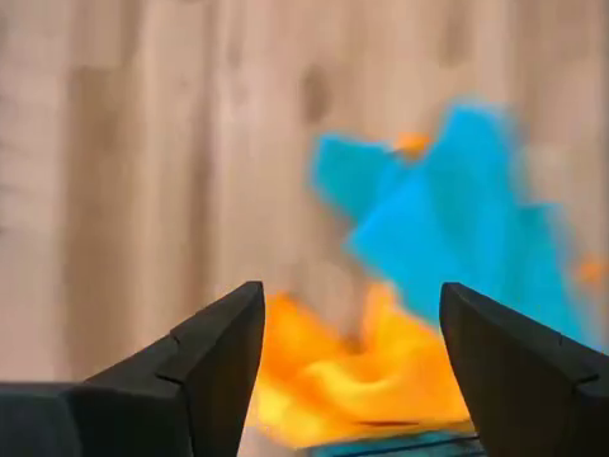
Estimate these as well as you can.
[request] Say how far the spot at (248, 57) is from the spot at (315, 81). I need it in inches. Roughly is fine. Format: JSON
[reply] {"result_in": 2}
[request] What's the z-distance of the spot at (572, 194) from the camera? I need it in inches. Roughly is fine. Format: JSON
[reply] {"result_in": 12}
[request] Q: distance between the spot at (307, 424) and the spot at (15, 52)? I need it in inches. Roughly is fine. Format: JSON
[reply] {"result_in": 11}
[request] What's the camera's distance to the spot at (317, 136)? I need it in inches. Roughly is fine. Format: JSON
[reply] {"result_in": 10}
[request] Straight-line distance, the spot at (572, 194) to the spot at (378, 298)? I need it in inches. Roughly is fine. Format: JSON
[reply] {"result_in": 7}
